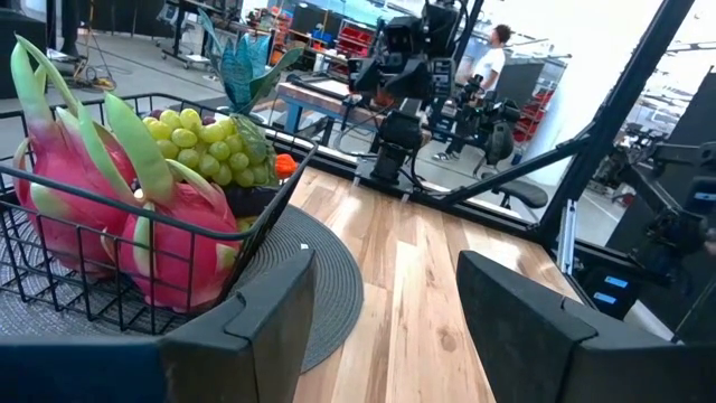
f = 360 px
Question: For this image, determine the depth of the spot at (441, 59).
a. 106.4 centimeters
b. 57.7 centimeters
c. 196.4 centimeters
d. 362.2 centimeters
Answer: b

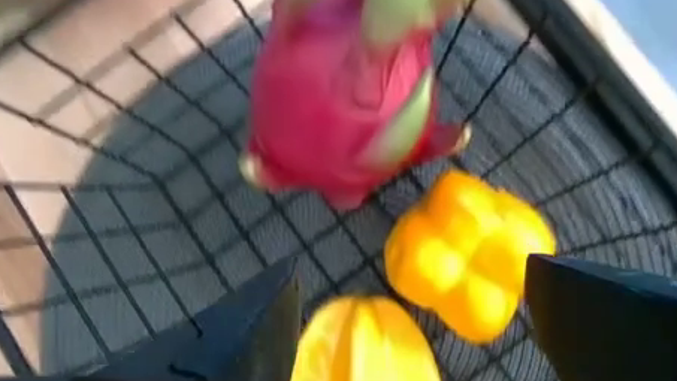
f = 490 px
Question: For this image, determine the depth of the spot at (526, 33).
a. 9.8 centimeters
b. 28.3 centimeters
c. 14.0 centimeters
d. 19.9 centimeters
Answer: b

